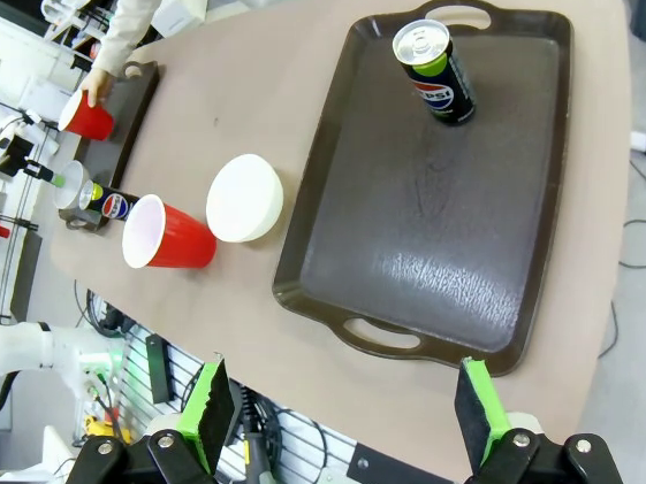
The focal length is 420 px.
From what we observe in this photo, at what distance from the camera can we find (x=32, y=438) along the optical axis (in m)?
2.902

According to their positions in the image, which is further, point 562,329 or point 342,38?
point 342,38

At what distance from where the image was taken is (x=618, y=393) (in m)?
0.900

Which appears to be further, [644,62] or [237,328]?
[644,62]

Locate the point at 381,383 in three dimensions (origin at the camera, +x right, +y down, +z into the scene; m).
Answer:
(0.060, 0.147, 0.413)

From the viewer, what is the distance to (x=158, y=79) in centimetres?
80.6

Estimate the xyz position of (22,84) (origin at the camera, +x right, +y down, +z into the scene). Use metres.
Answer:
(-2.837, -1.493, 3.010)

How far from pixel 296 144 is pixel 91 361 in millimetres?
745

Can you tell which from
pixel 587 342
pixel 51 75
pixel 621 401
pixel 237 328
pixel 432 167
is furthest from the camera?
pixel 51 75

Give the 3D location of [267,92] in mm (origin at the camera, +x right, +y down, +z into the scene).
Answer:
(-85, -227, 602)

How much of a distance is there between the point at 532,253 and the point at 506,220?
4.2 cm

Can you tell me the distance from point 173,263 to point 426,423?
14.94 inches

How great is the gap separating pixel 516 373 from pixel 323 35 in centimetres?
51.5

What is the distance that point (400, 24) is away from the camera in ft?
1.571

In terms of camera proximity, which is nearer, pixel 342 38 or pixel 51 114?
pixel 342 38

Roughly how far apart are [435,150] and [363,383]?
26.2cm

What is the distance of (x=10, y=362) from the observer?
689 millimetres

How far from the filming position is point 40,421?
110.96 inches

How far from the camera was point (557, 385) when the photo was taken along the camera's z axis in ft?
1.044

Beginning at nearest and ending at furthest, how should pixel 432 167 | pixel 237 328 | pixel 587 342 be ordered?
pixel 587 342
pixel 432 167
pixel 237 328

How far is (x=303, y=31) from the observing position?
0.591m

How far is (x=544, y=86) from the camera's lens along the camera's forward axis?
0.378 metres

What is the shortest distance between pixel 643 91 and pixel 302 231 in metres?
1.314
